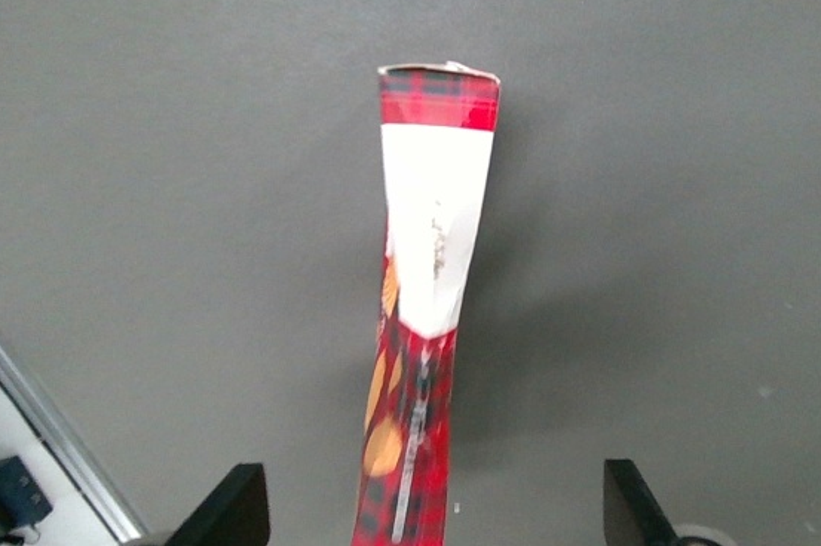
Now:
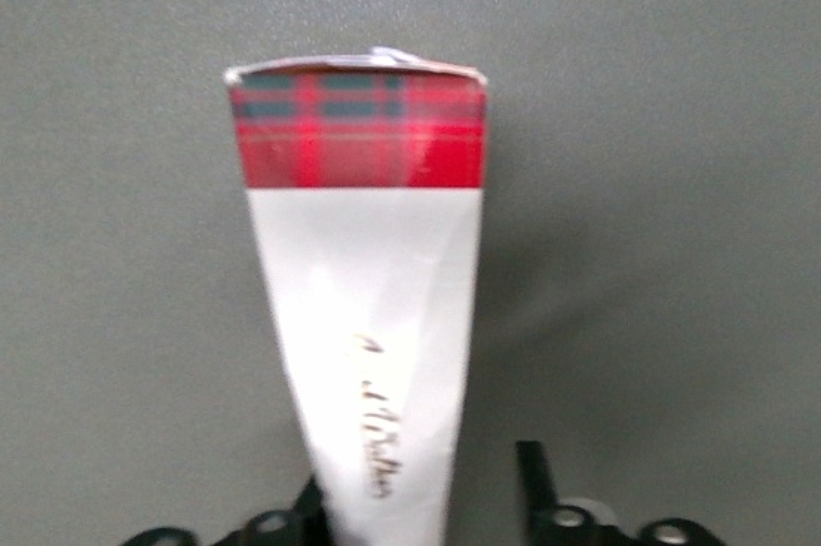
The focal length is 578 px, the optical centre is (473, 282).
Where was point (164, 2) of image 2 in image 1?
[296, 12]
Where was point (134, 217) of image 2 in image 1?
[262, 150]
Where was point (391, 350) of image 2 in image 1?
[445, 212]
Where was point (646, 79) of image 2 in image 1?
[601, 81]
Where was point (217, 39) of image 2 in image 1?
[328, 38]
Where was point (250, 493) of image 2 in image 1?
[319, 347]
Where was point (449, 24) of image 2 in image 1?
[476, 38]
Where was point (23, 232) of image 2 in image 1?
[189, 156]
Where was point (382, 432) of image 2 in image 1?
[437, 254]
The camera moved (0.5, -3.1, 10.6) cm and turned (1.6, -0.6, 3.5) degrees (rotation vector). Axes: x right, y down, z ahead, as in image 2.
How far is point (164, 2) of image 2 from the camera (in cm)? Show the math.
Same point in image 1: (296, 12)
Lens distortion: small
With the camera's turn undone = (296, 12) rotated by (-1.6, 0.6, -3.5) degrees = (289, 43)
Disparity in x = 289 - 164 = 125 px
Pixels from centre = 289 - 473 = -184 px
Depth = (focal length · move right - pixels from centre · move ahead) / disparity = (578 · 0.5 - (-184) · 10.6) / 125 = (289 - (-1950.4)) / 125 = 2239.4 / 125 = 17.9 cm
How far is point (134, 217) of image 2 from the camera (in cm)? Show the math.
Same point in image 1: (262, 150)
Lens distortion: small
With the camera's turn undone = (262, 150) rotated by (-1.6, 0.6, -3.5) degrees = (263, 180)
Disparity in x = 263 - 134 = 129 px
Pixels from centre = 263 - 473 = -210 px
Depth = (focal length · move right - pixels from centre · move ahead) / disparity = (578 · 0.5 - (-210) · 10.6) / 129 = (289 - (-2226)) / 129 = 2515 / 129 = 19.5 cm
